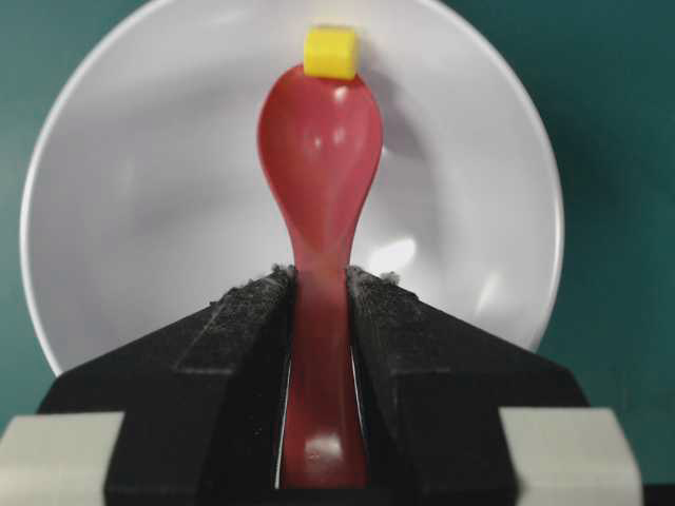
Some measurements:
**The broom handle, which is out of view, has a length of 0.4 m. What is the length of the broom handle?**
0.4 m

**Distance from camera to the spot at (236, 52): does it exceed 10 cm? True or false?**
True

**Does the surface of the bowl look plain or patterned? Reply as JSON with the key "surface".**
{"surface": "plain"}

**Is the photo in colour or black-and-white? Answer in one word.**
Colour

**Determine the distance from the spot at (256, 56) to the spot at (332, 51). (in cm) Round it.**
4 cm

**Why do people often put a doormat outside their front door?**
It lets people wipe dirt off their shoes before they come inside.

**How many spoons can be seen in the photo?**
Just one spoon

